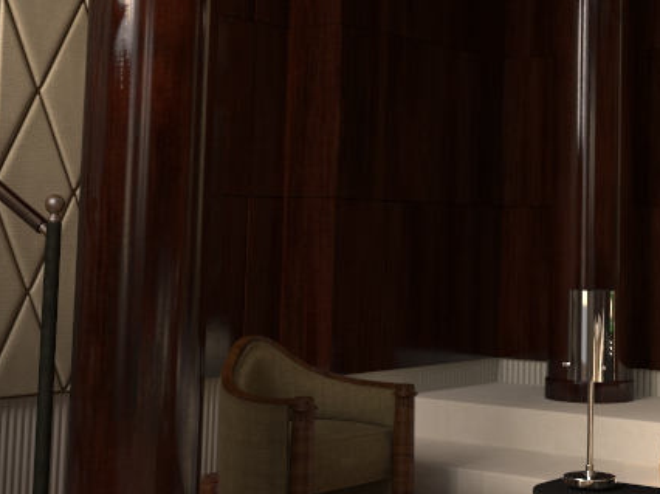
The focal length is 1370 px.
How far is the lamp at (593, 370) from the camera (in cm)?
277.9
